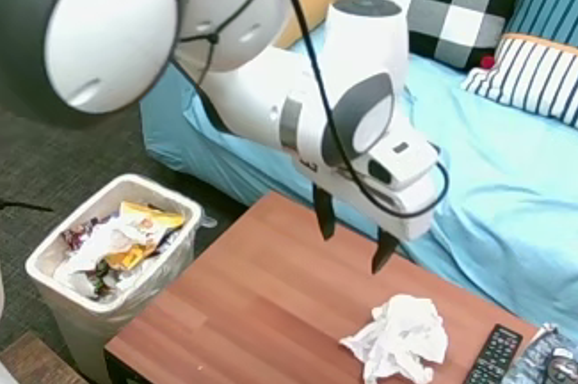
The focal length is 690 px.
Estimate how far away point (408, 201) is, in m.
0.744
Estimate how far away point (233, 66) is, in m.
0.497
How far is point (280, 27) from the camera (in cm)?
47.6
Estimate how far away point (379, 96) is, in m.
0.649
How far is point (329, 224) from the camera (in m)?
0.921
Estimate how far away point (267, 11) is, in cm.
45.2
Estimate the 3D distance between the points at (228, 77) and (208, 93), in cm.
2.5
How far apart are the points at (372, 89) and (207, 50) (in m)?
0.237
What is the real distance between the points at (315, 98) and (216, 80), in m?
0.095
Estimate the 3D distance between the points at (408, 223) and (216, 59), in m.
0.371
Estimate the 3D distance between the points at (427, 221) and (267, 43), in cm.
37.9
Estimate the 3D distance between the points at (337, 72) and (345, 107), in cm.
3.8
